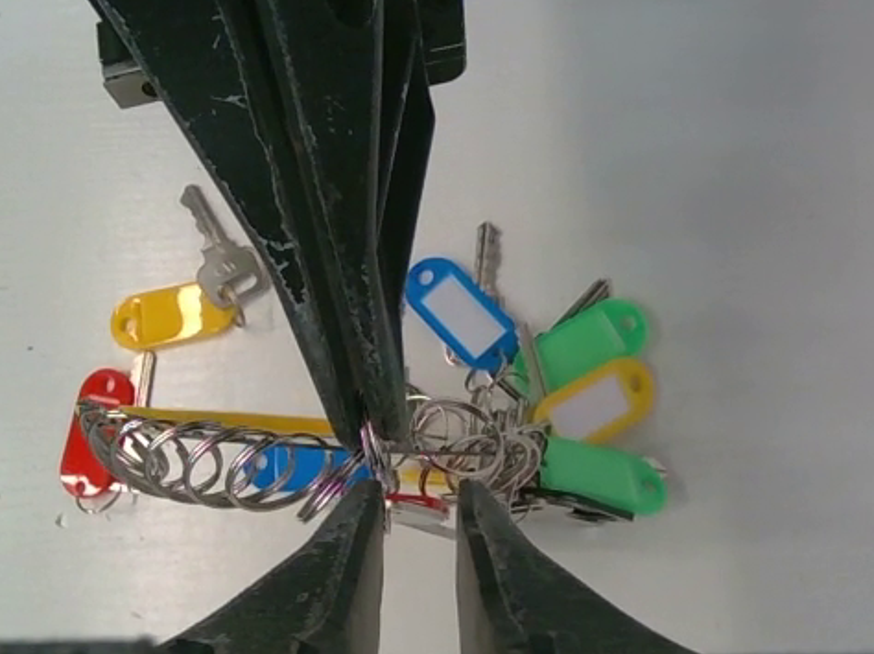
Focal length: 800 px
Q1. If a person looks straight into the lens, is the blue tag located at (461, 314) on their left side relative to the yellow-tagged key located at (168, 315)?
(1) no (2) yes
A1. 2

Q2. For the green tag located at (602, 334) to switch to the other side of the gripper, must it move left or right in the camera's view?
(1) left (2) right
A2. 1

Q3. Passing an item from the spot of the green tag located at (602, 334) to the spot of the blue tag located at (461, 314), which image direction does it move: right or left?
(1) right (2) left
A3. 2

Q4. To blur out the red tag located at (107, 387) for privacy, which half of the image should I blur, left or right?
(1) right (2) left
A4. 2

